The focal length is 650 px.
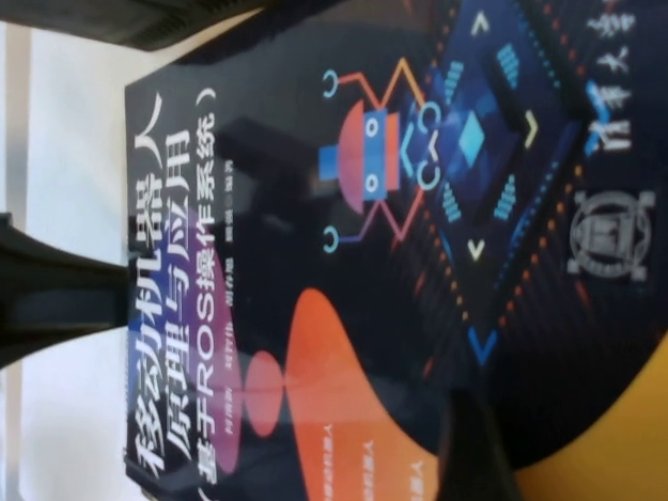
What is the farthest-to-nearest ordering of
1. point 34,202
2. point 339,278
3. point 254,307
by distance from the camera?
point 34,202 > point 254,307 > point 339,278

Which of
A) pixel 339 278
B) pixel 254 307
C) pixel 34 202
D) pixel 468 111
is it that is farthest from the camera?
pixel 34 202

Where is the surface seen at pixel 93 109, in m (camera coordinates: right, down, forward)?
(-0.146, -0.085, 0.397)

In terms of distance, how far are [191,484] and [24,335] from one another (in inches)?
3.70

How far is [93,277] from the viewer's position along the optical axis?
0.265m

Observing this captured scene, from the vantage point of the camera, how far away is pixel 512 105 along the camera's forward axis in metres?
0.113

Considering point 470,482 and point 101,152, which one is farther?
point 101,152

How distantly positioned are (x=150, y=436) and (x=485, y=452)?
19.2 centimetres

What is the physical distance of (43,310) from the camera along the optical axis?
25.7cm

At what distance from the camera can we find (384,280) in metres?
0.140

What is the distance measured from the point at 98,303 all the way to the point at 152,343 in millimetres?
35

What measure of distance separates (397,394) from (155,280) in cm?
13.3

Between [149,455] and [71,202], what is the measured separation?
0.737ft

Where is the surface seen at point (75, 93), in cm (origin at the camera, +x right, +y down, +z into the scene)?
(-16.6, -10.1, 42.0)

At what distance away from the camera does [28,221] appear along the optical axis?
49.7 centimetres

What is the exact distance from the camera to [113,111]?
37.0cm

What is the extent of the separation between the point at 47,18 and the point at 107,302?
0.112 m

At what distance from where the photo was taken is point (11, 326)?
0.832 feet

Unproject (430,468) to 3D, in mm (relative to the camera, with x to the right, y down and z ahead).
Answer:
(19, 44, 131)

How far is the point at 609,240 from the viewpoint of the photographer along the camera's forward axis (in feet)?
0.327

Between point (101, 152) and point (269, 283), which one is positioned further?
point (101, 152)

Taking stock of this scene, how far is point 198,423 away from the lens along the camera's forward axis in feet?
0.717
